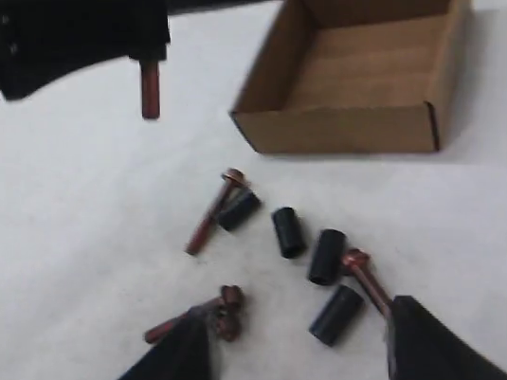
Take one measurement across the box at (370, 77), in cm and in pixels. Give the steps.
Real span ≈ 14.8 cm
Edge pixels: (247, 77), (455, 77)
Apparent span = 455 - 247 = 208 px
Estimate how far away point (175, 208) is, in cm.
37.2
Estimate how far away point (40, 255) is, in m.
0.394
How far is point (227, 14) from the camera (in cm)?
50.1
